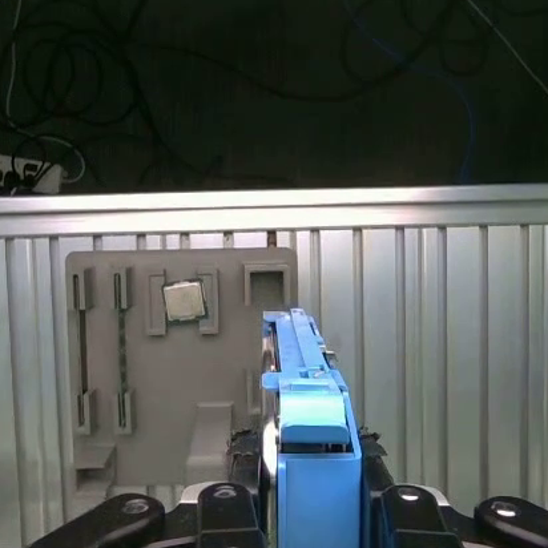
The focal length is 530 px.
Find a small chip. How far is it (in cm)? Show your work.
Position in the image: (184, 297)
Endpoints: (165, 304), (204, 298)
Size in the image = sqrt((204 - 165)**2 + (304 - 298)**2) = 39 px
Physical size ~ 3.5 cm
Distance from the camera = focal length * physical size / size in the image = 530 * 3.5 / 39 = 47.6 cm
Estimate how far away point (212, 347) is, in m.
0.476
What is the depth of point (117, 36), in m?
1.279
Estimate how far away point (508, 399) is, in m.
0.501
